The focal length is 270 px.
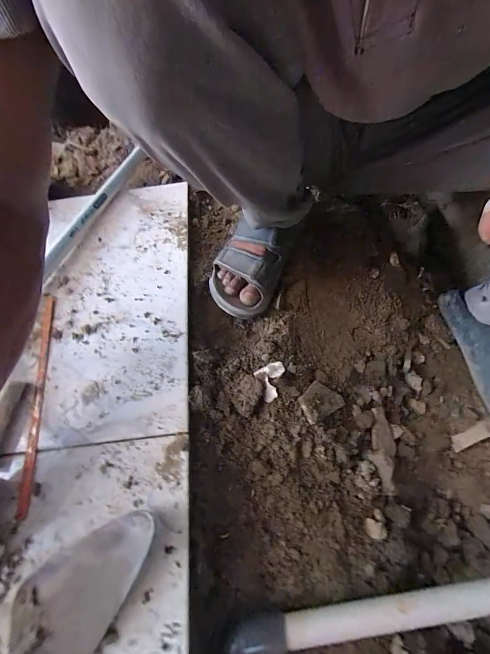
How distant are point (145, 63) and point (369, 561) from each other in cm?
50.1

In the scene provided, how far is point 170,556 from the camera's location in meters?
0.27

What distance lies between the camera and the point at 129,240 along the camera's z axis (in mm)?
498

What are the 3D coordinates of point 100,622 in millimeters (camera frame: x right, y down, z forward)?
(-130, 265, 245)

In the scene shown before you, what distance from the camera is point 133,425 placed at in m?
0.34

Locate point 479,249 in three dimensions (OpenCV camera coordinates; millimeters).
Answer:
(469, -155, 547)

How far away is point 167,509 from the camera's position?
0.952 ft

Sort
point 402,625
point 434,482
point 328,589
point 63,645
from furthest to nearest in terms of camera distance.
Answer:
point 434,482
point 328,589
point 402,625
point 63,645

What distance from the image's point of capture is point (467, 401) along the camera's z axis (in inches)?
18.51

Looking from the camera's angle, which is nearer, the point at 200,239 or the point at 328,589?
the point at 328,589

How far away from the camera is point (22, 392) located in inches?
14.29

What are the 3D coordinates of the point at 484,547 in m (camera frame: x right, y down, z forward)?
(0.338, 0.311, 0.386)

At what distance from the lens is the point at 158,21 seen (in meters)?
0.12

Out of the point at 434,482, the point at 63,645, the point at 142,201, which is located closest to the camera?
the point at 63,645

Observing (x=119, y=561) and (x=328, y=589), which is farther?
(x=328, y=589)

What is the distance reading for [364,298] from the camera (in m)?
0.48

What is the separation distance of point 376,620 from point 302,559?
0.08 m

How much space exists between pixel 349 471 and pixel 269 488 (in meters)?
0.11

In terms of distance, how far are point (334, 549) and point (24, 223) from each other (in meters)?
0.49

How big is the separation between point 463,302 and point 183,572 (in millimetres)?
584

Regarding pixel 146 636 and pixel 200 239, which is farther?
pixel 200 239

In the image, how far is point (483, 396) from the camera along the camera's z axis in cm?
45.2

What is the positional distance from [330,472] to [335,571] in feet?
0.34
